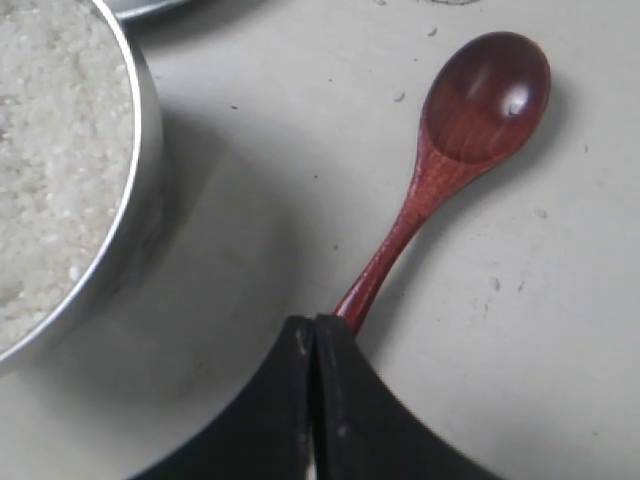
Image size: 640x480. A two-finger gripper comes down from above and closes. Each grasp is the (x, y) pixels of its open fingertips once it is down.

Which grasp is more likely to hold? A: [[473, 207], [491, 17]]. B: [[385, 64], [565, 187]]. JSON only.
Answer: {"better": "B", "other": "slips"}

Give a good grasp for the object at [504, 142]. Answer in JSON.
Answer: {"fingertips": [[401, 80], [529, 182]]}

